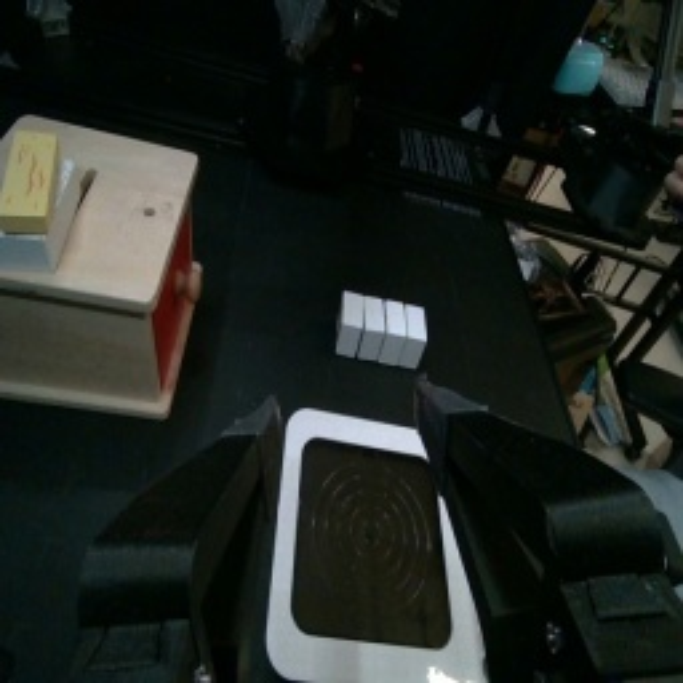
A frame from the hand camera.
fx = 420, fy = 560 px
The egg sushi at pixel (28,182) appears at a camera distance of 0.266 m.
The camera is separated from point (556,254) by 1.000 m.
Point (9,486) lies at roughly 0.310 m from the camera.
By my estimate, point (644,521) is 0.073 m from the camera.
